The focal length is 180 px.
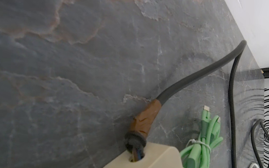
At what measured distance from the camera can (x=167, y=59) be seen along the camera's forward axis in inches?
6.07

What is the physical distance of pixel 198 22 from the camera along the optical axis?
204 mm

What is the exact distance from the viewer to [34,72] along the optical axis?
0.282 feet

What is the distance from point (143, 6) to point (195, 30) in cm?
8.3

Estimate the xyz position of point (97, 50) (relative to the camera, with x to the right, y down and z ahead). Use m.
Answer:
(-0.019, -0.017, 0.108)

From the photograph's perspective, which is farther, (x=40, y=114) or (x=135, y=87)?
(x=135, y=87)

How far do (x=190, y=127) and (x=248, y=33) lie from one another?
368 millimetres

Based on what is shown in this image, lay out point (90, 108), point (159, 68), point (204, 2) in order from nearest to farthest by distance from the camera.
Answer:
point (90, 108), point (159, 68), point (204, 2)

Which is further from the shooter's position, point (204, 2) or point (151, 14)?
point (204, 2)

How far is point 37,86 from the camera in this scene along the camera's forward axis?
0.086 meters

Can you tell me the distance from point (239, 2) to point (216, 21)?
0.142 m

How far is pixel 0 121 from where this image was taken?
7.6cm

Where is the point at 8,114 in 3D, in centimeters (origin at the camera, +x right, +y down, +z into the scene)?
(-4.7, 1.2, 7.8)

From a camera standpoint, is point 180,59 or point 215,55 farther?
point 215,55

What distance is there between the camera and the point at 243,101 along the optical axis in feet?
1.094

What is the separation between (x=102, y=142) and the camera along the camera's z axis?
10.3 cm

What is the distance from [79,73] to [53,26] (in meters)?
0.022

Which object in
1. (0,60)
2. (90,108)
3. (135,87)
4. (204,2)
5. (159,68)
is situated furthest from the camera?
(204,2)

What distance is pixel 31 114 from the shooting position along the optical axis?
3.27 inches

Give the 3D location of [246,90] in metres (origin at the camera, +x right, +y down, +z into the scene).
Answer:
(0.252, 0.011, 0.356)

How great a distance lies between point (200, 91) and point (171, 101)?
61 mm

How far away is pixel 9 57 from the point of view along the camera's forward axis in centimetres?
8.1
